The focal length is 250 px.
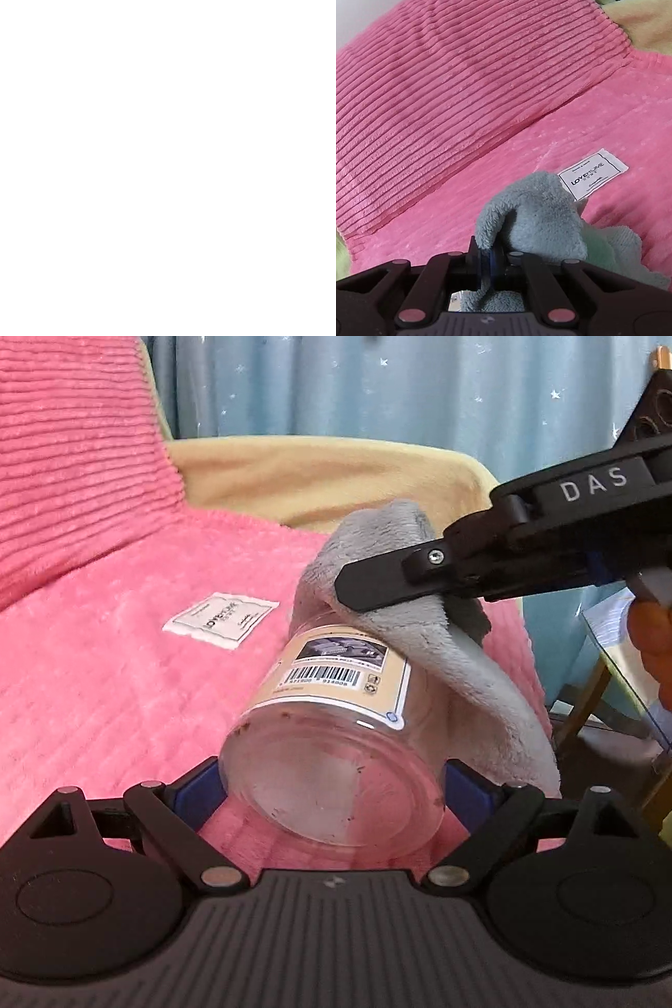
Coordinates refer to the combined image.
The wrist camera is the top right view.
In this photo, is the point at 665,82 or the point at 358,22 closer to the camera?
the point at 665,82

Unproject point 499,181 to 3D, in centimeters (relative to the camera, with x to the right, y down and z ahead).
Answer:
(-0.7, 2.2, 42.1)

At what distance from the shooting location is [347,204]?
51.6 cm

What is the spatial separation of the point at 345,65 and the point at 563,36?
0.50m

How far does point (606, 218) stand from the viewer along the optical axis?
0.782 feet

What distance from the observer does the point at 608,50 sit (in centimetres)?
52.0

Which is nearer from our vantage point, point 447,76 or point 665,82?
point 665,82

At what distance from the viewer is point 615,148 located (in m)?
0.32

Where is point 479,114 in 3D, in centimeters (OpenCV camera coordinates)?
(-4.9, -11.0, 51.9)

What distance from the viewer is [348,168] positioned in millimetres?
502

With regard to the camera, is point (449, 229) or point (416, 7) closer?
point (449, 229)

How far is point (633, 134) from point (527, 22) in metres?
0.35

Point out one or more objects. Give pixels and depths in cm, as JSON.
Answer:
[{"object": "pink corduroy cushion", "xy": [442, 74], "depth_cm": 50.5}, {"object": "grey cloth", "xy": [537, 218], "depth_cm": 11.4}]

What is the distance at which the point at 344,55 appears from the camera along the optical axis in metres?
0.48

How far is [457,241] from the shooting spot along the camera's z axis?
1.149ft

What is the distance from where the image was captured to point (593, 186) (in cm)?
28.5

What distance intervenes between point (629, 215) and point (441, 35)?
19.63 inches

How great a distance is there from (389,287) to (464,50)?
52.6cm
